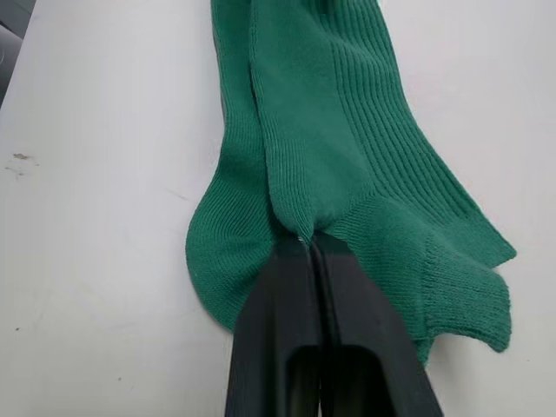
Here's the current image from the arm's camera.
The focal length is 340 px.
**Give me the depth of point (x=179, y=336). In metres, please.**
0.101 metres

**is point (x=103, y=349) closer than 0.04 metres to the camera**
no

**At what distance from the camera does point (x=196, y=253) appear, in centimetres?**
9.9 centimetres

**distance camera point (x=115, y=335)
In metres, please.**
0.101 metres

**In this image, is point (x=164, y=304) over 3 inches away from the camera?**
yes

